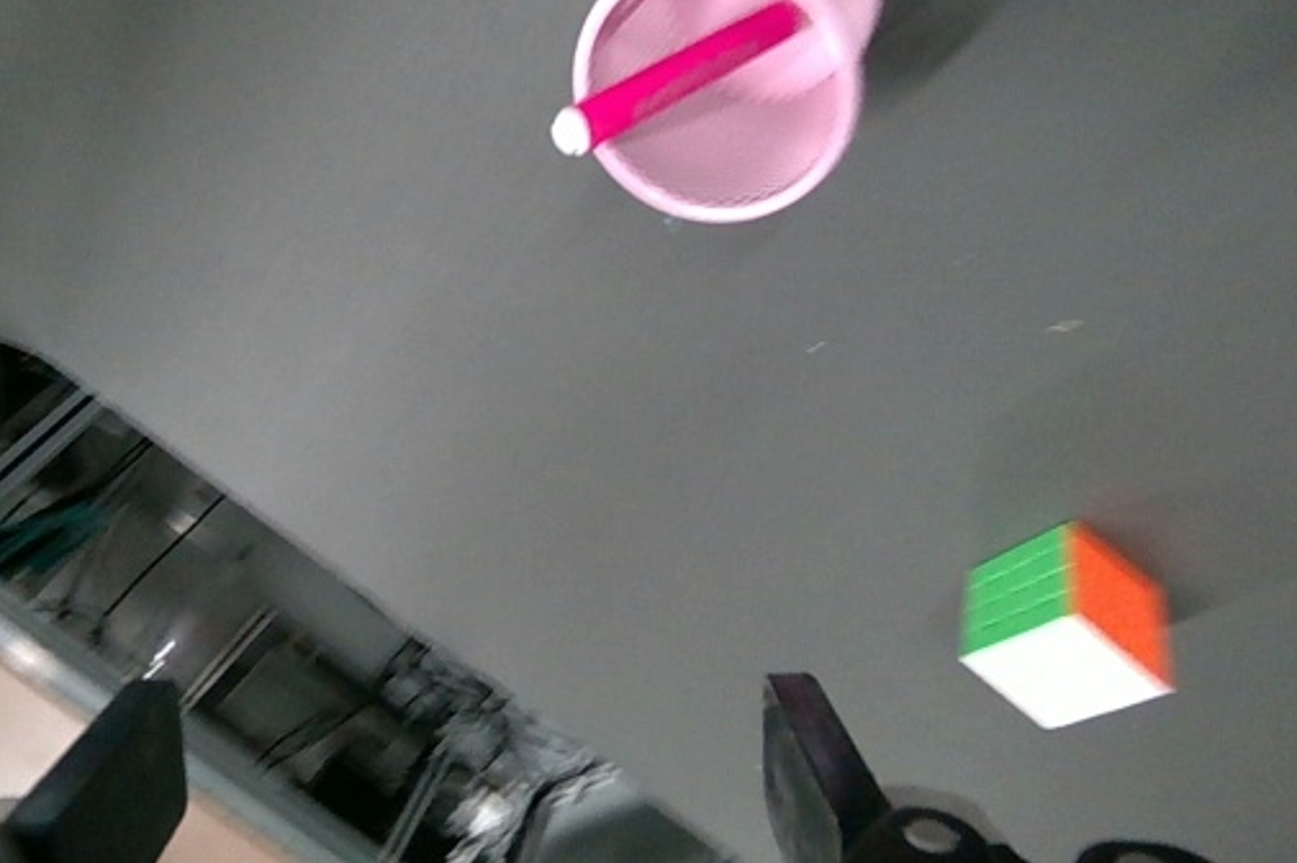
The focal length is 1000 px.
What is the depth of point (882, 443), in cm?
49.0
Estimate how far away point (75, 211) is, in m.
0.609
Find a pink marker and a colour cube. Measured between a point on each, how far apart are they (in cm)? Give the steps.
Pink marker: at (687, 80), depth ≈ 31.8 cm
Colour cube: at (1069, 625), depth ≈ 43.6 cm
Gap across the image ≈ 27.8 cm
Depth gap = 43.6 - 31.8 = 11.8 cm
Distance = sqrt(gap across the image^2 + depth gap^2) = sqrt(27.8^2 + 11.8^2) = 30.2 cm
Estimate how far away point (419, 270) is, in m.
0.533
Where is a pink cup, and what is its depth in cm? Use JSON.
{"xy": [738, 124], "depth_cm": 37.3}
